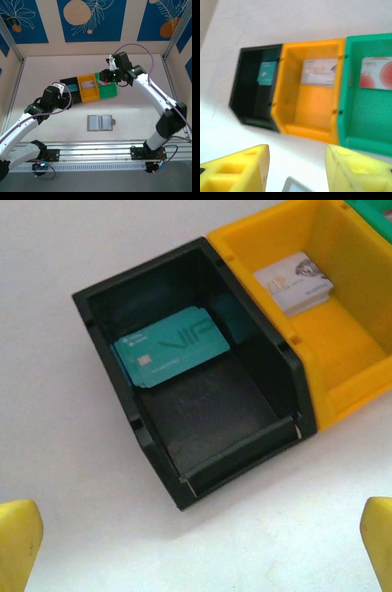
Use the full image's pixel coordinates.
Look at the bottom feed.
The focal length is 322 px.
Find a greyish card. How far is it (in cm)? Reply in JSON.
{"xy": [293, 282], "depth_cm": 31.7}
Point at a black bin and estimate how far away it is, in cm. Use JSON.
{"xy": [211, 412], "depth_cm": 28.3}
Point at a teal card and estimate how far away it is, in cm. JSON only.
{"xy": [170, 347], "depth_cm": 30.0}
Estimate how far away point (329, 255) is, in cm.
30.3
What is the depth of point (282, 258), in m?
0.33
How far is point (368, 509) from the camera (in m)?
0.09
